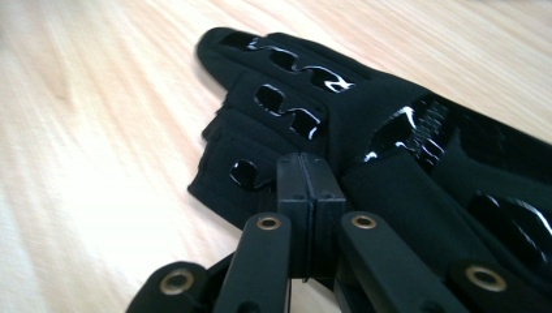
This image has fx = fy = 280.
camera range to the spot at x=33, y=22: 0.167 m
the black glove at pixel x=365, y=111 depth value: 0.120 m
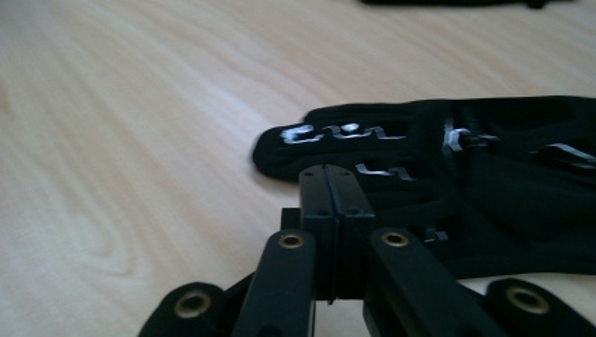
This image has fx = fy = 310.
camera range to the spot at x=58, y=214: 0.135 m
the spot at x=457, y=65 depth value: 0.206 m
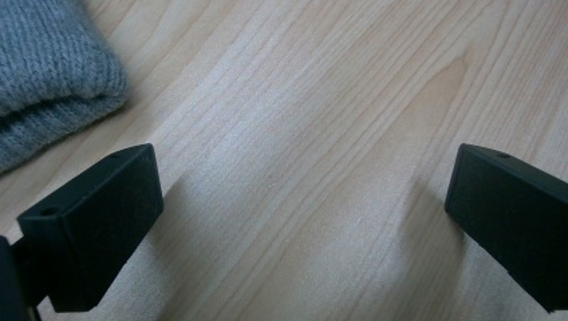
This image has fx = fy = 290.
camera range to the spot at x=11, y=167: 0.099 m
the grey mitten at pixel x=46, y=80 depth value: 0.081 m
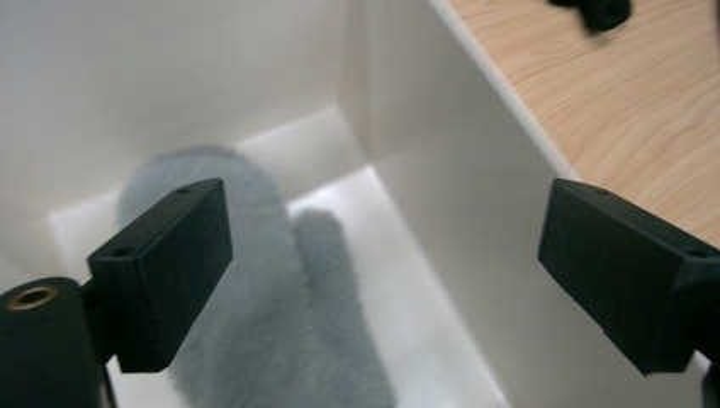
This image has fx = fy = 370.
camera range to the spot at x=700, y=46: 0.360 m
the bin wall at pixel x=442, y=170 depth value: 0.191 m
